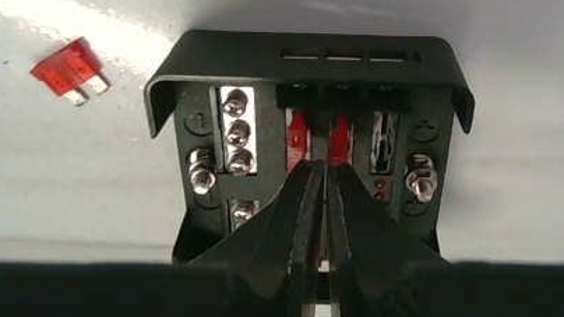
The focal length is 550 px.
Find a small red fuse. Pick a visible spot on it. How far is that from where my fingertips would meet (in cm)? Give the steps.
Where the fingertips would meet: at (312, 173), depth ≈ 14.9 cm
Small red fuse: at (73, 67), depth ≈ 17.7 cm
Ahead = object depth - fingertip depth = 17.7 - 14.9 = 2.8 cm
Right of the fingertips ≈ -7.9 cm
Down from the fingertips ≈ -3.1 cm
Straight-line distance = √(ahead² + right² + down²) = √(2.8² + (-7.9)² + (-3.1)²) = 8.9 cm
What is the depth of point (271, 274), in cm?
7.2
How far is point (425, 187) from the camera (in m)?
0.172
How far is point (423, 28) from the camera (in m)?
0.170
